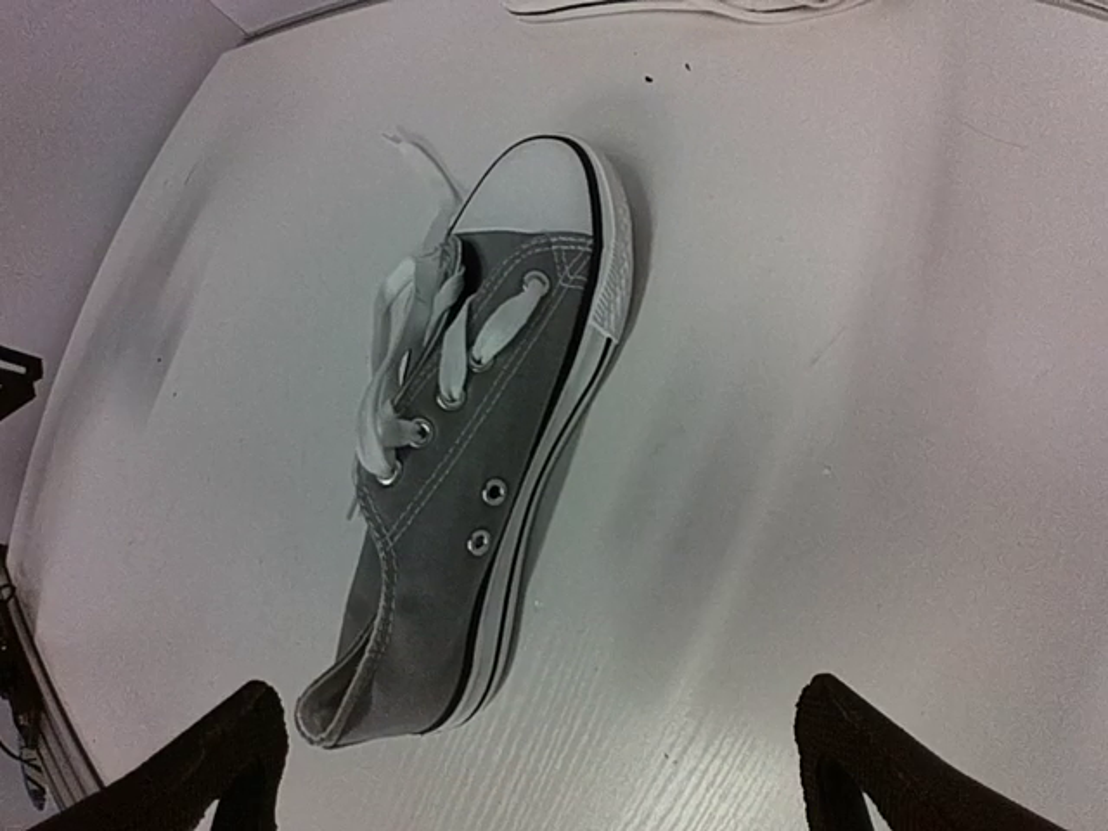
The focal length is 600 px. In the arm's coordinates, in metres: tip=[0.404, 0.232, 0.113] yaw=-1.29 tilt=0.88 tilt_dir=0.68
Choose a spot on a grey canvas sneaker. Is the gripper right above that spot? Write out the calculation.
Grey canvas sneaker: pixel (497, 329)
Where the gripper would land: (687, 660)
Offset right in the image ~ -0.048 m
Offset up in the image ~ 0.114 m
Image right, in the arm's axes = (cos(yaw), sin(yaw)) = (cos(-1.29), sin(-1.29)) = (0.277, -0.961)
Image up, in the arm's axes = (-sin(yaw), cos(yaw)) = (0.961, 0.277)
Move = offset right * image right + offset up * image up = -0.048 * (0.277, -0.961) + 0.114 * (0.961, 0.277) = (0.096, 0.078) m
New position = tip + move = (0.404, 0.232) + (0.096, 0.078) = (0.500, 0.310) m
Distance to move = sqrt(0.096**2 + 0.078**2) = 0.124 m
Lined up (within 0.02 m)? 0.124 >= 0.02, so no
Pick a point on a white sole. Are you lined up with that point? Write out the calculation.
White sole: pixel (494, 636)
Where the gripper would land: (687, 660)
Offset right in the image ~ -0.069 m
Offset up in the image ~ 0.010 m
Image right, in the arm's axes = (cos(yaw), sin(yaw)) = (cos(-1.29), sin(-1.29)) = (0.277, -0.961)
Image up, in the arm's axes = (-sin(yaw), cos(yaw)) = (0.961, 0.277)
Move = offset right * image right + offset up * image up = -0.069 * (0.277, -0.961) + 0.010 * (0.961, 0.277) = (-0.010, 0.069) m
New position = tip + move = (0.404, 0.232) + (-0.010, 0.069) = (0.394, 0.301) m
Distance to move = sqrt((-0.010)**2 + 0.069**2) = 0.070 m
Lined up (within 0.02 m)? 0.070 >= 0.02, so no
